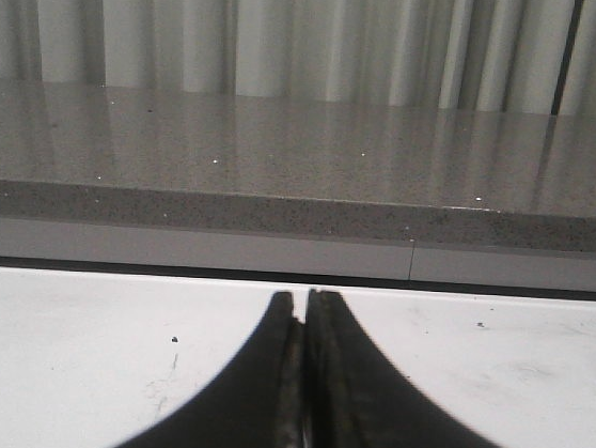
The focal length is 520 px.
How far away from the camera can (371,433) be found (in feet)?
0.216

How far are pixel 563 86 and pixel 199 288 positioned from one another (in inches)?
37.05

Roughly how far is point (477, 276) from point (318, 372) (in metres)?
0.497

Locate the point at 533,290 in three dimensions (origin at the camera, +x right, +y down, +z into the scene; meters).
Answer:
(0.251, 0.070, 0.559)

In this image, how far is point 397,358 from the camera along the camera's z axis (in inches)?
17.49

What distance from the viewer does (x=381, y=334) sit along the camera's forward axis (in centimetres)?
47.7

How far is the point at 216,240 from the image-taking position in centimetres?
54.9

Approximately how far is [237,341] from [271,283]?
0.351ft

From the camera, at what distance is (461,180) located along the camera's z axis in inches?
23.94

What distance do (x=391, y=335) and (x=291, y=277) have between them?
0.135m

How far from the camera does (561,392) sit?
41.1cm

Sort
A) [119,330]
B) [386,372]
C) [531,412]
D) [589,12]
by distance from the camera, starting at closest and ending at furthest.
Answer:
[386,372], [531,412], [119,330], [589,12]

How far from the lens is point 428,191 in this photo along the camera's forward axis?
0.564 m

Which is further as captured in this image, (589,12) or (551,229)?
(589,12)

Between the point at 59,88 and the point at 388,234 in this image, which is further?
the point at 59,88

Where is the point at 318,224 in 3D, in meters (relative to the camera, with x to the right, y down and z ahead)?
(0.021, 0.000, 0.533)

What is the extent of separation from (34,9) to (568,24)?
1.102 metres

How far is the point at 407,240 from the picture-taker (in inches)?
21.06

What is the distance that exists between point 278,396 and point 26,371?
0.395m

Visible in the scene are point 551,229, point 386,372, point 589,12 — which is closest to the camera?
point 386,372

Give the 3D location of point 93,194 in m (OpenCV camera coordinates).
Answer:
(-0.204, -0.030, 0.530)

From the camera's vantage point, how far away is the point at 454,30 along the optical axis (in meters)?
1.053

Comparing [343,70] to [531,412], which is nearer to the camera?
[531,412]
